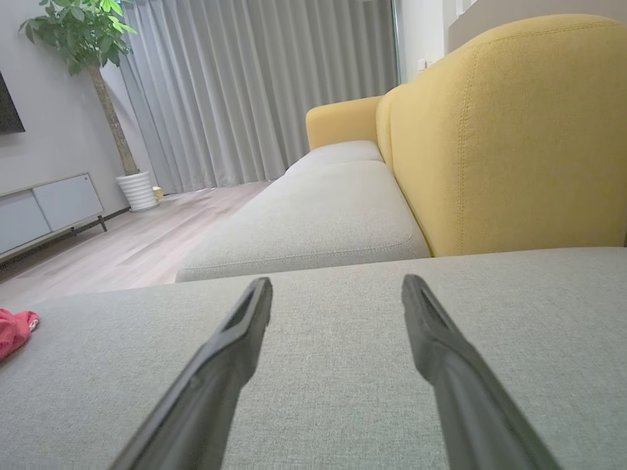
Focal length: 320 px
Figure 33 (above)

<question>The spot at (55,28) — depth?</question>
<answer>2.78 m.</answer>
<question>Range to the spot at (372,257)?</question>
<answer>0.62 m.</answer>
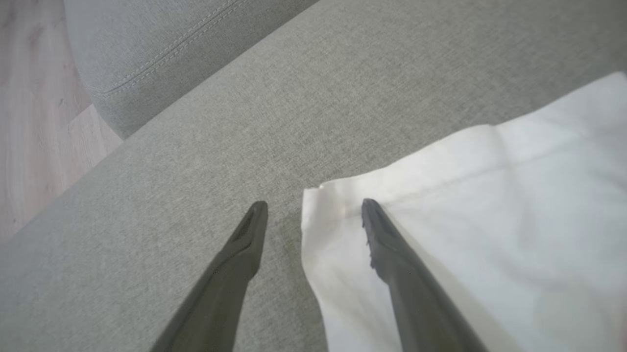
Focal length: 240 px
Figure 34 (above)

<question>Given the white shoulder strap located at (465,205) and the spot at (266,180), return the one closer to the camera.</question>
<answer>The white shoulder strap located at (465,205).</answer>
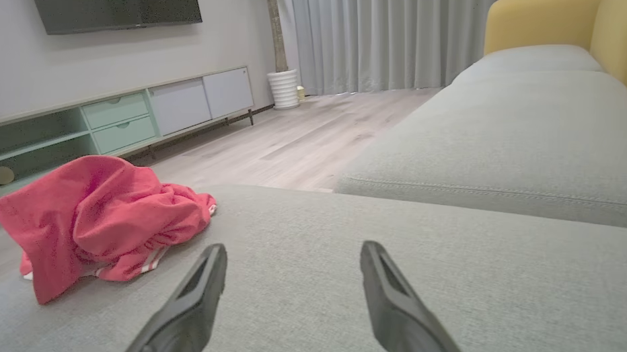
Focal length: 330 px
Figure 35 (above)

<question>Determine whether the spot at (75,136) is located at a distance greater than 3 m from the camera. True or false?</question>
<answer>False.</answer>
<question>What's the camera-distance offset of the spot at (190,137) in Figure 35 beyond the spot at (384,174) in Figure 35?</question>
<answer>2.31 m.</answer>
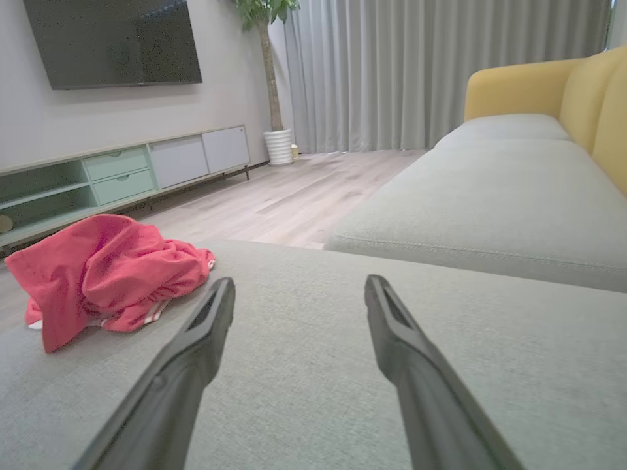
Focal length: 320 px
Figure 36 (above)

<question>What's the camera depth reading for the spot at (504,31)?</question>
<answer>2.99 m.</answer>
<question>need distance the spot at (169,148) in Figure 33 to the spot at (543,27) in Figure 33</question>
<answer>4.15 m.</answer>
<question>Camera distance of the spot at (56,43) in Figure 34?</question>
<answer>1.00 m.</answer>
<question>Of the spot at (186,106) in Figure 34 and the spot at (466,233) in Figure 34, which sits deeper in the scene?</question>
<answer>The spot at (186,106) in Figure 34.</answer>
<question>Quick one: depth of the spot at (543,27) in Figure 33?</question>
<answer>0.45 m.</answer>
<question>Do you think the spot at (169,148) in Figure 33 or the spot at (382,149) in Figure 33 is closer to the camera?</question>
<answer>The spot at (382,149) in Figure 33.</answer>
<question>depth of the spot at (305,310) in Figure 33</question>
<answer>0.36 m.</answer>
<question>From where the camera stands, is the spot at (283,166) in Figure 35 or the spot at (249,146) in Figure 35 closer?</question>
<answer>The spot at (283,166) in Figure 35.</answer>
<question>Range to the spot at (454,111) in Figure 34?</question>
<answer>0.10 m.</answer>
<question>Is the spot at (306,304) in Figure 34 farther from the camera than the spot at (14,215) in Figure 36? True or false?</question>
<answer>False.</answer>
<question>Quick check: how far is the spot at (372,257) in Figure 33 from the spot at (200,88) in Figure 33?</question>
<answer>3.76 m.</answer>
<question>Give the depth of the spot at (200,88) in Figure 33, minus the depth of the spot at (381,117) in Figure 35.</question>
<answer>1.11 m.</answer>
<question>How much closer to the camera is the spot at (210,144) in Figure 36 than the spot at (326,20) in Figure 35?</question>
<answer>1.32 m.</answer>
